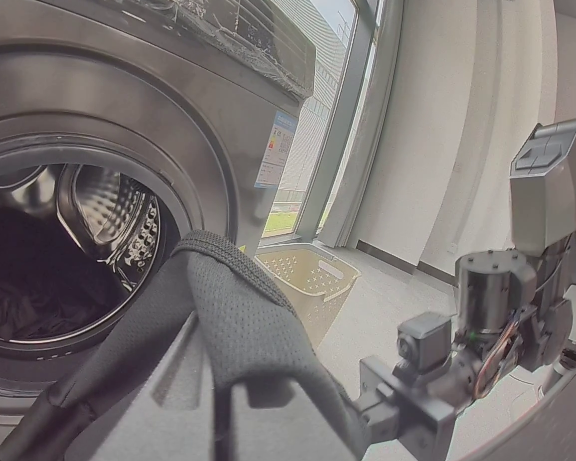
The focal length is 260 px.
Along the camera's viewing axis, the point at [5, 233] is 0.29 m out.
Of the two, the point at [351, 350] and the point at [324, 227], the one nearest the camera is the point at [351, 350].
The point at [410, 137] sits 2.11 m from the camera.
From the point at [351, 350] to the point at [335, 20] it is 1.94 m.
